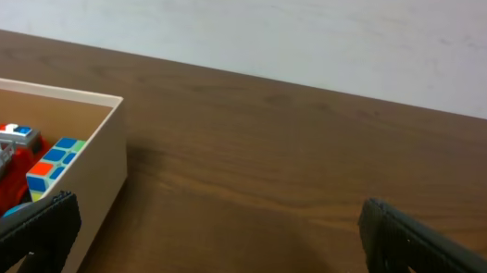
- forward gripper travel left to the puzzle cube seen at 47,169: 13.8 cm
- L/R of the puzzle cube seen at 47,169 w.r.t. gripper: Left
